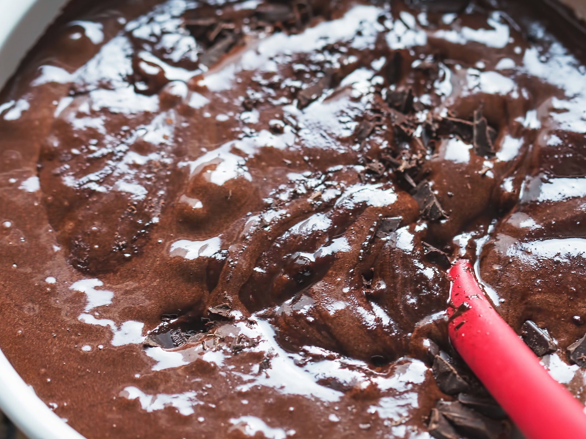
Q1. Need depth of the chopped chocolate chunk at (470, 422) from the camera.
A1. 32.3 centimeters

Q2. Distance between the point at (146, 384) and the chopped chocolate chunk at (470, 422) please
A2. 9.6 centimeters

Q3. Tell me whether the point at (438, 377) is closer to the camera than the point at (526, 30). (Y/N)
A3. Y

Q4. Find the distance between the point at (469, 144) and the point at (526, 30).
A4. 5.3 centimeters

Q5. What's the distance to the point at (146, 384) from the camera position?
A5. 33.2 centimeters

Q6. depth from camera for the point at (469, 144)
A6. 36.6 centimeters

